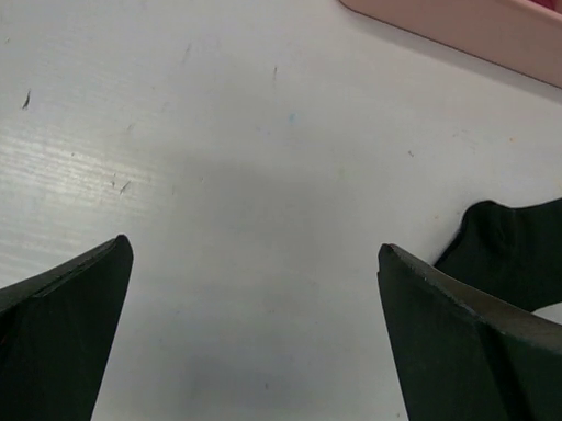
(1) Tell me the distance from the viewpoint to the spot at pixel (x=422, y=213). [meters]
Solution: 0.346 meters.
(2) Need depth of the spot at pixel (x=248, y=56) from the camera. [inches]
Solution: 12.1 inches.
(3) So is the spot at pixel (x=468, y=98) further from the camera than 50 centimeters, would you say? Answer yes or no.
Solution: No.
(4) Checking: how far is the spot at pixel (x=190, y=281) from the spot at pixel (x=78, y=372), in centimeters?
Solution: 17.4 centimeters.
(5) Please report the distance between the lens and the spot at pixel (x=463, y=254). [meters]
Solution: 0.349 meters.
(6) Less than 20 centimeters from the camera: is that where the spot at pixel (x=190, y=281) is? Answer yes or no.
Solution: No.
